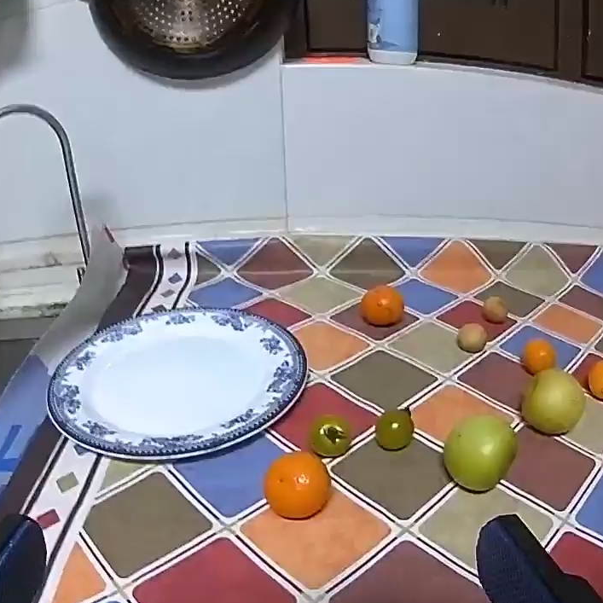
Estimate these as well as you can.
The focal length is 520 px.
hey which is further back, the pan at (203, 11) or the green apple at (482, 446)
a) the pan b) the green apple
a)

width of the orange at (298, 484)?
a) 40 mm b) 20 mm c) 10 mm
a)

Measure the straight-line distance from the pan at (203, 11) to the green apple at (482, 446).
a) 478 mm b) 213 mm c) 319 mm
a)

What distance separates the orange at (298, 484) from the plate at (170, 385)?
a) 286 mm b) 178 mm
b)

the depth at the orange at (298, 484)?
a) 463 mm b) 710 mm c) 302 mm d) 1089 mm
c)

